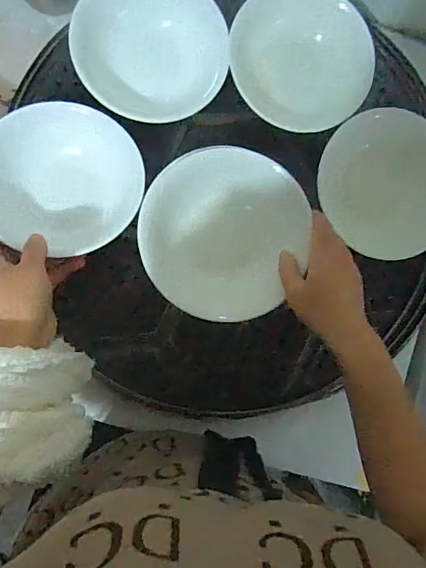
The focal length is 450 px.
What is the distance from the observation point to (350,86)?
0.50 m

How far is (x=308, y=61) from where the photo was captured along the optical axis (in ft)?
1.66

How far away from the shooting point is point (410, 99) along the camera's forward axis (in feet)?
1.91

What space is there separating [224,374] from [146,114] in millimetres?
314

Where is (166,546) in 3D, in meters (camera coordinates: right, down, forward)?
(-0.021, 0.121, 0.216)

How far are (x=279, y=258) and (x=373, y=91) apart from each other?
303 mm

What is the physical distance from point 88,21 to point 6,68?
14.6 cm

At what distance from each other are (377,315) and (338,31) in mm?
344

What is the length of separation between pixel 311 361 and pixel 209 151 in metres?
0.27

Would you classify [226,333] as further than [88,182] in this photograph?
Yes

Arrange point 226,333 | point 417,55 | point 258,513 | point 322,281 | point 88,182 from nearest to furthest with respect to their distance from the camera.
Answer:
point 258,513 → point 322,281 → point 88,182 → point 226,333 → point 417,55

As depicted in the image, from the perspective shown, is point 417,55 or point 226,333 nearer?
point 226,333

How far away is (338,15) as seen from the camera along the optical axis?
485 millimetres

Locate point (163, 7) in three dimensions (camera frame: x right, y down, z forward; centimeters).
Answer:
(-5.4, -30.3, 46.8)

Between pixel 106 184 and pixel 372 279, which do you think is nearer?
pixel 106 184

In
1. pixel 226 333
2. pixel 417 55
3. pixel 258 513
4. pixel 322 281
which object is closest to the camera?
pixel 258 513

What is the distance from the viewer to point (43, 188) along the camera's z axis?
1.530ft

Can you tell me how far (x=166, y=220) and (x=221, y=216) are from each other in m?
0.06

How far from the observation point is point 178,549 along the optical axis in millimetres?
216

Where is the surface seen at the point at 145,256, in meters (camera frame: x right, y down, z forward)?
(-0.068, -0.029, 0.447)

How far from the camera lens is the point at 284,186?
17.60 inches

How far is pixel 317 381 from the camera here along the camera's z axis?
53.4 cm

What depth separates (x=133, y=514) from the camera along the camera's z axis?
0.755 feet
